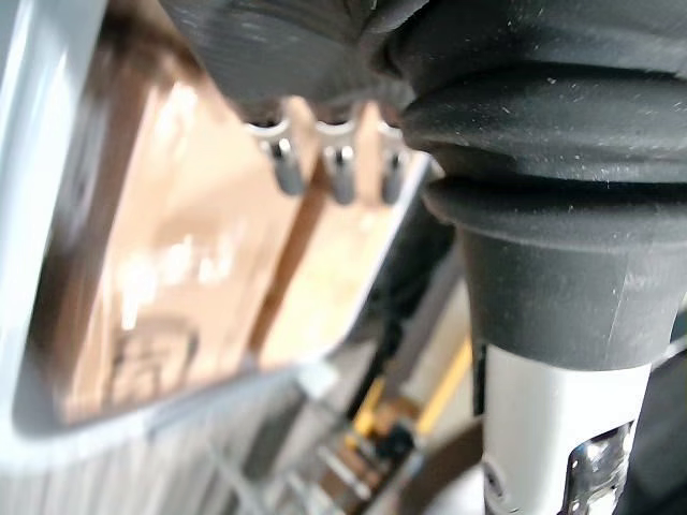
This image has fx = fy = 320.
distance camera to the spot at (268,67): 8.7 centimetres
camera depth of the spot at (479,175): 6.3 centimetres
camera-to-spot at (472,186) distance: 6.4 centimetres
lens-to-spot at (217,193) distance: 23.8 centimetres
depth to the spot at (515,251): 6.2 centimetres
